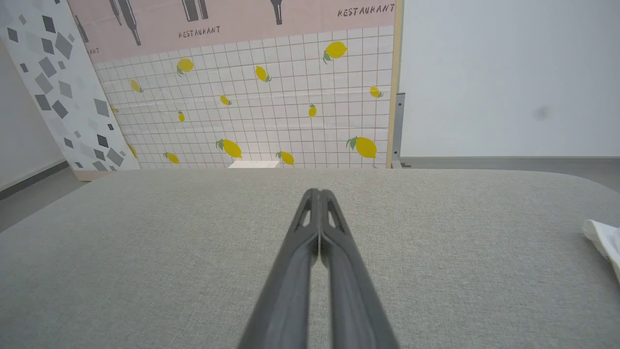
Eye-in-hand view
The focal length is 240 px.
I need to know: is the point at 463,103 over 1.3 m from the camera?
No
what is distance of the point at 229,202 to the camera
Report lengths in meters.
0.374 m
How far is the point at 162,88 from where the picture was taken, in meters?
1.003 m
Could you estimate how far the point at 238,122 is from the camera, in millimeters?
1009 mm
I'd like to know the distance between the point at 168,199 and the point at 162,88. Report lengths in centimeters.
82.2 cm
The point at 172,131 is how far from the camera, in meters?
1.101 m
